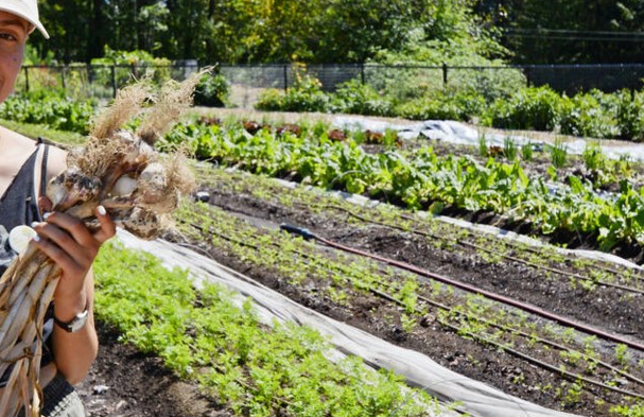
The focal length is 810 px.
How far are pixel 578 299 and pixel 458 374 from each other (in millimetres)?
1739

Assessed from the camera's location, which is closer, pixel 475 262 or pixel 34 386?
pixel 34 386

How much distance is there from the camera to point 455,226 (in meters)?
7.74

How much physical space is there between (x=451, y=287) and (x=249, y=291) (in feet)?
5.04

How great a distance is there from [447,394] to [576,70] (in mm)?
16247

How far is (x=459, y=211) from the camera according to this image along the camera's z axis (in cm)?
840

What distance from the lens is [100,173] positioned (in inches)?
50.3

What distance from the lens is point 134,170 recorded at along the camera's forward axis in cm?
131

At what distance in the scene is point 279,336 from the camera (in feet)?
14.7

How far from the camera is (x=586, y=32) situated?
110ft

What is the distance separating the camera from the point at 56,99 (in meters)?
18.1

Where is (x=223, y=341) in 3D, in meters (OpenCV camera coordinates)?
(-0.54, 0.72, 4.42)

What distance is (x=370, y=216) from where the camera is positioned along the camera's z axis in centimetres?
805

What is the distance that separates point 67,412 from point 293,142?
9799mm

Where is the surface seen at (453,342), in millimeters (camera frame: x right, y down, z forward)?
(796, 813, 5076)

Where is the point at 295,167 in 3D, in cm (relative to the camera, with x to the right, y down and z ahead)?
(-34, -53, 1038)

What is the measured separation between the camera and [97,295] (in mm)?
5142

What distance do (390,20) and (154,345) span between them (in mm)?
20624

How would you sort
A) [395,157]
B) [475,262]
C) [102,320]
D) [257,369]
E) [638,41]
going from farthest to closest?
[638,41]
[395,157]
[475,262]
[102,320]
[257,369]

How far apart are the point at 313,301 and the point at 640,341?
211cm

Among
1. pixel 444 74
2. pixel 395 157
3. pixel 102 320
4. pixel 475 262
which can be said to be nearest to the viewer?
pixel 102 320

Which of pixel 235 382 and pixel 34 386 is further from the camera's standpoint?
pixel 235 382

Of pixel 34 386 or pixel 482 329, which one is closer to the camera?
pixel 34 386
